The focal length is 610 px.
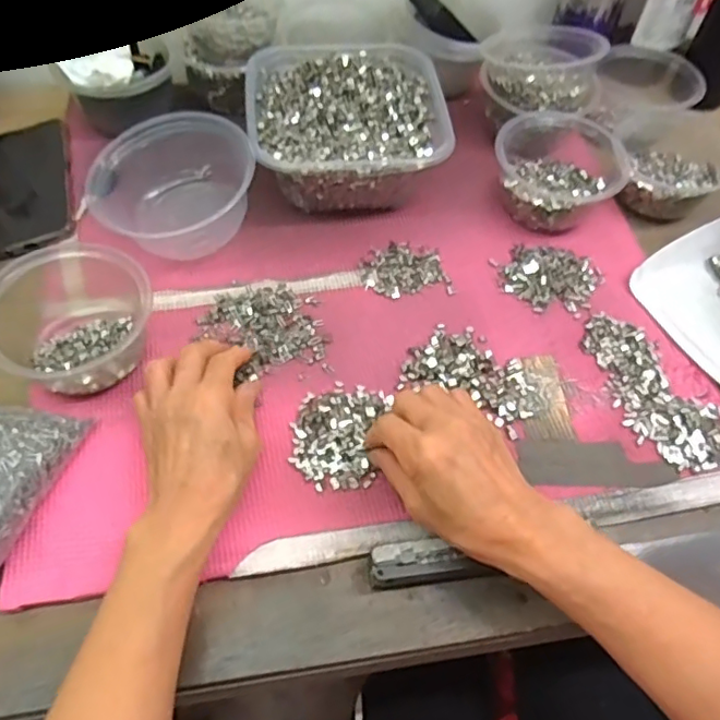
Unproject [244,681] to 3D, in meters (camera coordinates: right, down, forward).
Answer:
(-0.070, 0.195, 0.372)

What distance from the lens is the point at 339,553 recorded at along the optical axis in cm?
40.4

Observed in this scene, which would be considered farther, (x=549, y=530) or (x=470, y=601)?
(x=470, y=601)

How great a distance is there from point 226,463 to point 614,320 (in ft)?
1.101

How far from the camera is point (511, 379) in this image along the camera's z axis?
475 millimetres

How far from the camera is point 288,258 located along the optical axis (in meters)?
0.548

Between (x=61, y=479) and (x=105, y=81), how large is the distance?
34.9cm

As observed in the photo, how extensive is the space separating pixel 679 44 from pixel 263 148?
0.492 m

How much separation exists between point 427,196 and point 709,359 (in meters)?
0.280

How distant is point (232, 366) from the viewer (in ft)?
1.389

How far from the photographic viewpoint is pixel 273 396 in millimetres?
461

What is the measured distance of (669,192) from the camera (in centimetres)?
55.8

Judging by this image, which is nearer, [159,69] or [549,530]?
[549,530]

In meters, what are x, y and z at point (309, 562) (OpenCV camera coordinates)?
(-0.033, 0.132, 0.399)

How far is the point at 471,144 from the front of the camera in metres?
0.625

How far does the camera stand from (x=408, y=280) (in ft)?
1.719

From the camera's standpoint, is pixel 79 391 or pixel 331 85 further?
pixel 331 85

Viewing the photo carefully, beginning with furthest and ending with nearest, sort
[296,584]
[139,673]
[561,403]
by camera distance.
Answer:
[561,403], [296,584], [139,673]

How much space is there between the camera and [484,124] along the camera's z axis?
2.083ft

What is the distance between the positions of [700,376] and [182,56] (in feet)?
1.817

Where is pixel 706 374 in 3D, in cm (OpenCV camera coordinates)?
(27.5, 1.2, 48.6)

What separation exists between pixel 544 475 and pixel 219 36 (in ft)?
1.619

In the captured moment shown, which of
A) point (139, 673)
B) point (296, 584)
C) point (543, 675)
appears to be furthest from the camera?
point (543, 675)
